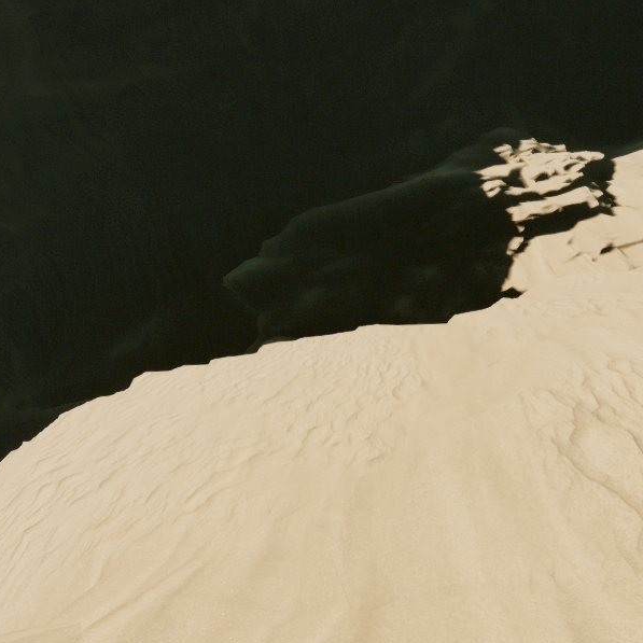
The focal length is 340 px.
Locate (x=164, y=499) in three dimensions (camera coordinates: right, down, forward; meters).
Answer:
(-2.64, 2.99, 5.69)

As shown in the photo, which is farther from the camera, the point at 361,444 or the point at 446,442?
the point at 361,444

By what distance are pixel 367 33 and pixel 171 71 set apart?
11.0 m

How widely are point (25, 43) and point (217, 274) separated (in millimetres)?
15139

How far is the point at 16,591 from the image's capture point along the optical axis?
4924 mm

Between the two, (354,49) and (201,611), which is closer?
(201,611)

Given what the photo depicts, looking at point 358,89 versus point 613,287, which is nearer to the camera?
point 613,287

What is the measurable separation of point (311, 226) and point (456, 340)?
12991 mm

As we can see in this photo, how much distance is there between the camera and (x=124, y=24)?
18.2m

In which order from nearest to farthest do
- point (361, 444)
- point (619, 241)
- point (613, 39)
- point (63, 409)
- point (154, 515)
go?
1. point (154, 515)
2. point (361, 444)
3. point (619, 241)
4. point (613, 39)
5. point (63, 409)

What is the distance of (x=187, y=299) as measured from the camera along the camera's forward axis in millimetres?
22606

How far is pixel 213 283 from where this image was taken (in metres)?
23.4

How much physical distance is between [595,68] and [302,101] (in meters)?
16.2

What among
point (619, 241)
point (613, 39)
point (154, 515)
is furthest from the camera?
point (613, 39)

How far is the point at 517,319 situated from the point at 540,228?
10.8 metres

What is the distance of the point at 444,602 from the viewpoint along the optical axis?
2326mm

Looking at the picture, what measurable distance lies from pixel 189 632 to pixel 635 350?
5.19 meters

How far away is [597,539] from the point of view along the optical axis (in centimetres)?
234

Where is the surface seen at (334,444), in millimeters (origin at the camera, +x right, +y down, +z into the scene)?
(250, 2410, 6712)

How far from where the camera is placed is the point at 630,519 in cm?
228

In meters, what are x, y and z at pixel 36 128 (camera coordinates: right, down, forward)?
(-15.81, -10.65, 18.97)

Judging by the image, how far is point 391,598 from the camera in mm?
2611

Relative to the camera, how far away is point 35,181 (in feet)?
66.3
